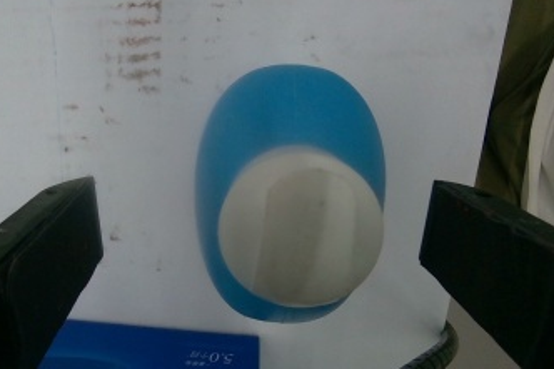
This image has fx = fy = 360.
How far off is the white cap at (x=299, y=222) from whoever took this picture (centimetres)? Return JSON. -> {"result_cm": 6.6}
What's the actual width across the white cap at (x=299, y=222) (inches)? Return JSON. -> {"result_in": 1.2}
